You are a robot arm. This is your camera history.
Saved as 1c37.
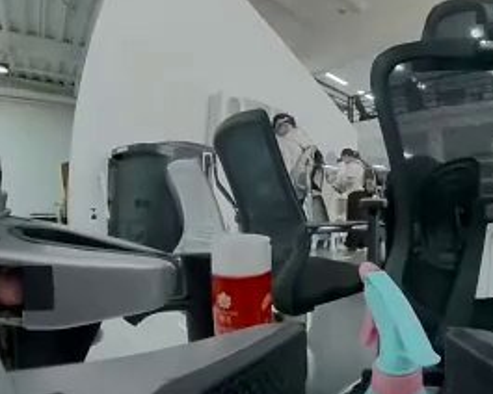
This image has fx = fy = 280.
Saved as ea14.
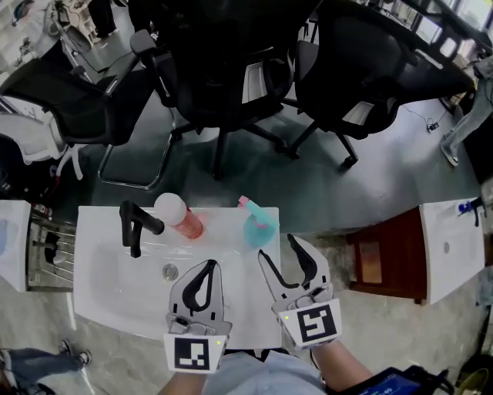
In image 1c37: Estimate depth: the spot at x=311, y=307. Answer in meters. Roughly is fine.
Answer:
0.8 m
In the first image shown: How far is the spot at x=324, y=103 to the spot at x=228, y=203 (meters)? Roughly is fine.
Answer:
3.1 m
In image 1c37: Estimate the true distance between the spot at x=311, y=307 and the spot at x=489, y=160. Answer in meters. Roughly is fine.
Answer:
0.6 m
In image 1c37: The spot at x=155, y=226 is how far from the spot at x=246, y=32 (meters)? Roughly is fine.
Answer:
2.9 m
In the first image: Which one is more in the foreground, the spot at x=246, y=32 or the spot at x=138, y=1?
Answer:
The spot at x=138, y=1
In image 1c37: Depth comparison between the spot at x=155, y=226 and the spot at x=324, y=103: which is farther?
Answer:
The spot at x=324, y=103
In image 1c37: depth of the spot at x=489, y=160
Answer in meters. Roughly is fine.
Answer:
0.4 m
